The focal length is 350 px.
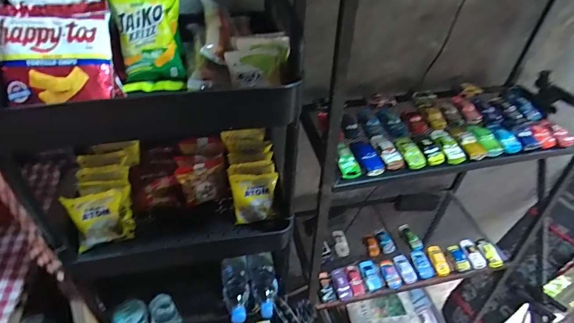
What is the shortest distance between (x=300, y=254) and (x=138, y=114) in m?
0.688

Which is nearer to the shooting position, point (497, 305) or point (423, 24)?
point (423, 24)

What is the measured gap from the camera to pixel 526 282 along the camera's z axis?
1377mm

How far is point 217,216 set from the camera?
0.742m

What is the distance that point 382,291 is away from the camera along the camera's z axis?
2.906 feet

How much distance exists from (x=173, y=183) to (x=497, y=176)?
1.056 meters

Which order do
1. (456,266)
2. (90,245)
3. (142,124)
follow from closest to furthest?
1. (90,245)
2. (456,266)
3. (142,124)

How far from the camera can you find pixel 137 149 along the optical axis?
763 millimetres

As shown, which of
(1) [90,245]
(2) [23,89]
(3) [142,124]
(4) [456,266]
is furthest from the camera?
(3) [142,124]

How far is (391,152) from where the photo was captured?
65.8cm

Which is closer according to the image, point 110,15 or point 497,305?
point 110,15

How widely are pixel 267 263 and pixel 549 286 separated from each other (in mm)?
1582

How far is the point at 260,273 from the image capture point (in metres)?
0.883

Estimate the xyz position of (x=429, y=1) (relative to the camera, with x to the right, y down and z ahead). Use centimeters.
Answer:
(29.5, -33.1, 72.7)

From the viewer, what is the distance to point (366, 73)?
81.0 centimetres

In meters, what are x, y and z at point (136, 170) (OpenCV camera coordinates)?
(-0.314, 0.018, 0.731)

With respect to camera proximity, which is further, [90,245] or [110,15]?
[90,245]

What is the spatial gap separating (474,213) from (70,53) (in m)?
1.263

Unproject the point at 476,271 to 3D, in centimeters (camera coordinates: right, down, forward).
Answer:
(49.7, 28.8, 92.0)

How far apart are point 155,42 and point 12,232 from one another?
48.0 centimetres

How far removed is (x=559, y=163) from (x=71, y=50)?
3.546 ft

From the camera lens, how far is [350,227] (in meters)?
1.185

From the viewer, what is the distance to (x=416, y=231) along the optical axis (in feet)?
3.943
